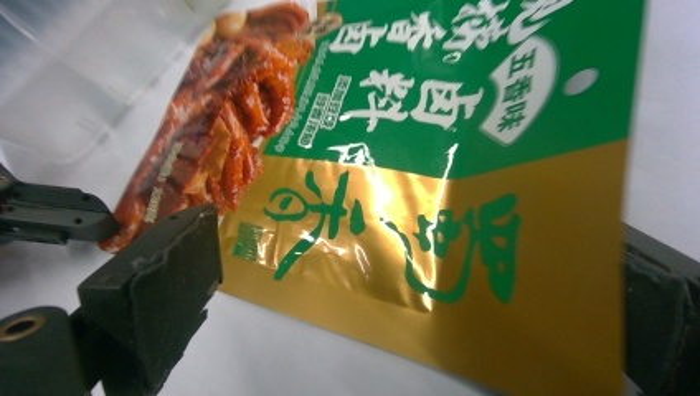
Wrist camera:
- sensor-to-point column 347, row 43 distance: 16cm
- distance from camera to point column 146, row 264: 6cm
- nearest pick (point column 317, row 134, point column 415, row 175): point column 415, row 175
- camera proximity point column 553, row 315 vs point column 134, row 147: point column 553, row 315
- Euclidean point column 134, row 147–point column 415, row 175: 18cm
- point column 626, row 220 camera depth: 10cm
- distance point column 317, row 134 to point column 146, row 264: 9cm
- real distance point column 347, row 43 to point column 626, row 220: 13cm
